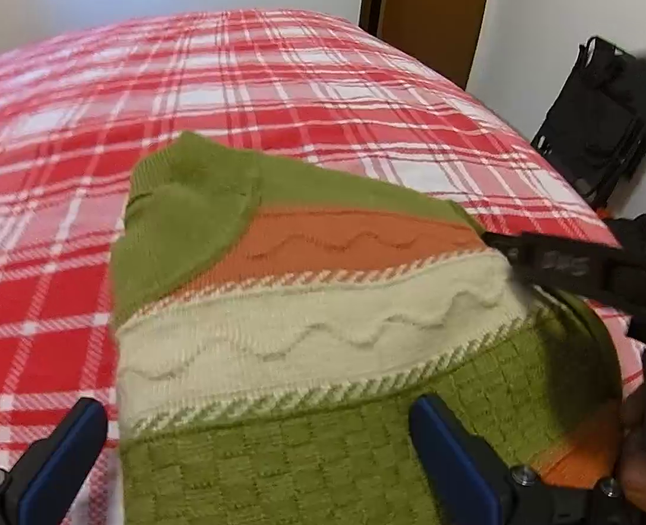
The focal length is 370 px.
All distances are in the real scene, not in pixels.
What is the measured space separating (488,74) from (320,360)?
267.3 centimetres

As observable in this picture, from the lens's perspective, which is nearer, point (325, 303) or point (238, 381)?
point (238, 381)

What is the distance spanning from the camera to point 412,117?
0.34 meters

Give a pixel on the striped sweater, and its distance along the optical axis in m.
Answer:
(294, 342), 0.103 m

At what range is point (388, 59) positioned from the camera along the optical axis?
52.3cm

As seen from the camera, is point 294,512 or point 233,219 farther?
point 233,219

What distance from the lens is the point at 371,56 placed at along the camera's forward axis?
51.4 cm

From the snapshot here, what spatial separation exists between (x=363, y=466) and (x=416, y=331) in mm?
47

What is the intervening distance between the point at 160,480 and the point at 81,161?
24.6 centimetres

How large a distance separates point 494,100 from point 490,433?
2.58m

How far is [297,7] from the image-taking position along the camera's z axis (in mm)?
1692

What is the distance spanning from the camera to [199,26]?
63.7cm

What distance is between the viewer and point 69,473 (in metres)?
0.07

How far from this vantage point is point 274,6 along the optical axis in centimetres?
165.3

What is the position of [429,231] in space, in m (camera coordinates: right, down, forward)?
(0.047, -0.014, 0.154)

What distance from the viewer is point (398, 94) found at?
387mm

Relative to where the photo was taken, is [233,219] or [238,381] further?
[233,219]

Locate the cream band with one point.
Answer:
(345, 324)

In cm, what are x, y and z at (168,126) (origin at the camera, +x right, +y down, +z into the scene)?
(-12.3, -11.7, 26.9)
